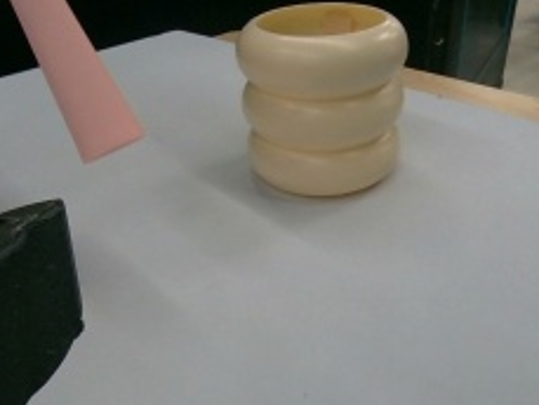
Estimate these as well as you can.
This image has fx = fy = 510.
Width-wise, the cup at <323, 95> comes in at 0.097 metres.
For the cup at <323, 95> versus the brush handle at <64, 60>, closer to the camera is the brush handle.
